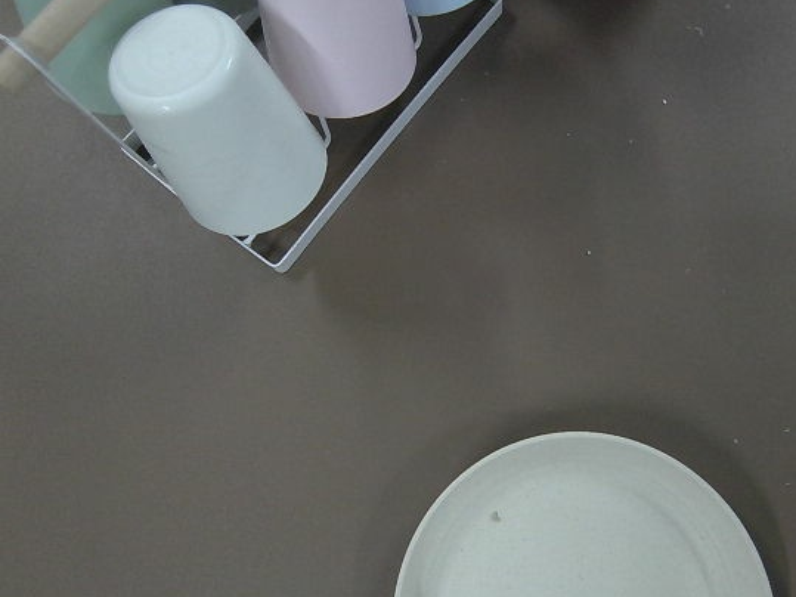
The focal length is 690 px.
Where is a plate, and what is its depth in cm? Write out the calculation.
Location: (579, 553)
Edges: (406, 552), (756, 552)
Size in the image = 756 - 406 = 350 px
Physical size ≈ 18.7 cm
Distance from the camera = focal length * physical size / size in the image = 690 * 18.7 / 350 = 36.9 cm
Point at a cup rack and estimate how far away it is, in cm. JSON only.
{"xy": [276, 247], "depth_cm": 42.7}
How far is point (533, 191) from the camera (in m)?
0.43
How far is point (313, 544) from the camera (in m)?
0.39
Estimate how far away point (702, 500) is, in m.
0.37
